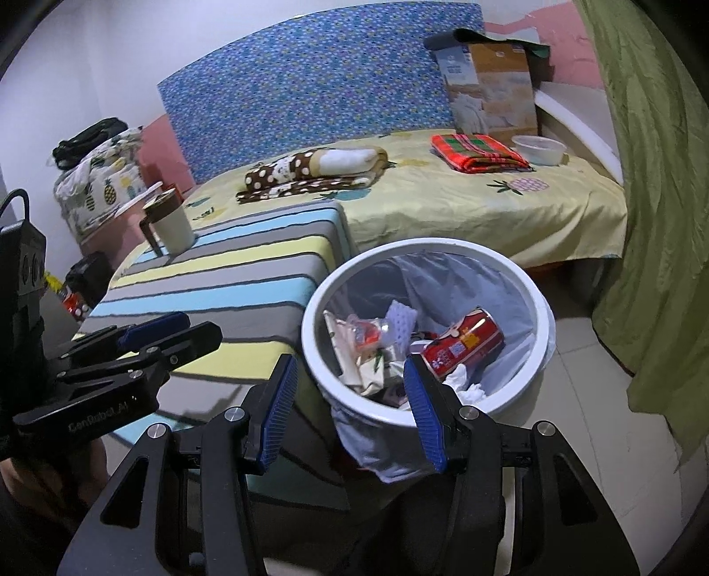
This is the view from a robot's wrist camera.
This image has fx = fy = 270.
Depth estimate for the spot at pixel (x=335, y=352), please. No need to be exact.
261 mm
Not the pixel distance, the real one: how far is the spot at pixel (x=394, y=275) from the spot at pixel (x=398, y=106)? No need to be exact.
1307 mm
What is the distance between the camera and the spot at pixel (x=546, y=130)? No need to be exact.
822 mm
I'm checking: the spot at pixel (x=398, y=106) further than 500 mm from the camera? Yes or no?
Yes
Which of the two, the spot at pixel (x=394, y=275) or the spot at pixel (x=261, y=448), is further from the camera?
The spot at pixel (x=394, y=275)
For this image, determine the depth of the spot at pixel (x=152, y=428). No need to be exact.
63 mm
